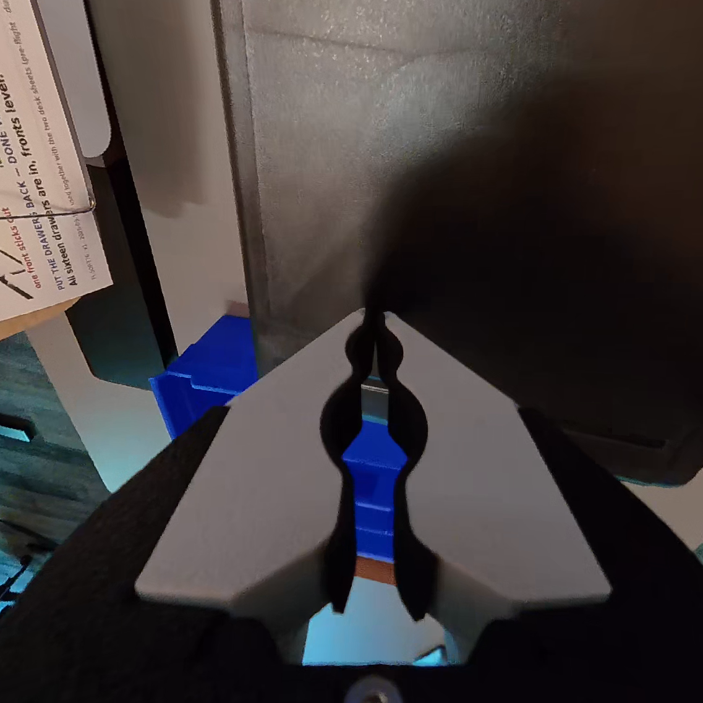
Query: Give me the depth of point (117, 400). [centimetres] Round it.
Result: 60 centimetres
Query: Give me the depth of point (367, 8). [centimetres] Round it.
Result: 10 centimetres
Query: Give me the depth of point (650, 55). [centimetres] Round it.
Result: 9 centimetres
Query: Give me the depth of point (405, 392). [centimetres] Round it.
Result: 10 centimetres
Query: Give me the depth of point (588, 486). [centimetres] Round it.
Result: 8 centimetres
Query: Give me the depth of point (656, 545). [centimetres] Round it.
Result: 7 centimetres
